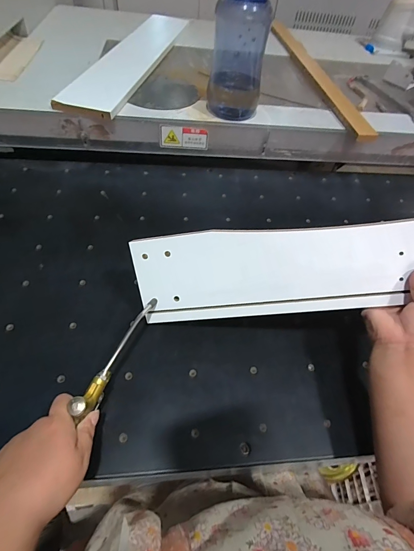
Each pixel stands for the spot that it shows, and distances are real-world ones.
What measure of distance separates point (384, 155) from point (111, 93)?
619 mm

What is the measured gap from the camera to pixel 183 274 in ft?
1.404

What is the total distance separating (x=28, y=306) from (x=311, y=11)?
2487 millimetres

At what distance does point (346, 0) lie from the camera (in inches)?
73.37

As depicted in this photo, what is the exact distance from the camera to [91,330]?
1.505ft

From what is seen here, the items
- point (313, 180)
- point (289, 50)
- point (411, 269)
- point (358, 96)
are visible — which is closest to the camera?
point (411, 269)

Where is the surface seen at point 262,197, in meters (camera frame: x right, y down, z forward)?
(0.121, -0.167, 0.672)

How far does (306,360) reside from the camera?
1.476 feet

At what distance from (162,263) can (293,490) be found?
33.1cm

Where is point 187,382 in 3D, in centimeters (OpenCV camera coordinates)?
(-2.5, 14.1, 41.8)

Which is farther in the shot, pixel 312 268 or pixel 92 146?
pixel 92 146

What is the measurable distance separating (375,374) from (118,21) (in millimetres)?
1193

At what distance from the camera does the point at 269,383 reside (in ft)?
1.400

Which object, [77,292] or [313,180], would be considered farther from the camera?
[313,180]

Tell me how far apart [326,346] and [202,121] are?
0.482 meters

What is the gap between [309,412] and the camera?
40.7 cm

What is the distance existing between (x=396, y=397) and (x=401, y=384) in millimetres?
15

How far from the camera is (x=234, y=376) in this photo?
43.0cm

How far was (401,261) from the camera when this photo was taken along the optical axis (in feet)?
1.199

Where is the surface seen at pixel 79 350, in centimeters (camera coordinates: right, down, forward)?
(-17.4, 10.3, 44.1)

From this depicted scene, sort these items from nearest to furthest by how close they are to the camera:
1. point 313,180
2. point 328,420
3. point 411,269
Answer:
point 411,269, point 328,420, point 313,180

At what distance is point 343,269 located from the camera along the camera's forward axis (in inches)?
15.13

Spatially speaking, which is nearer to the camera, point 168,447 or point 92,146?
point 168,447
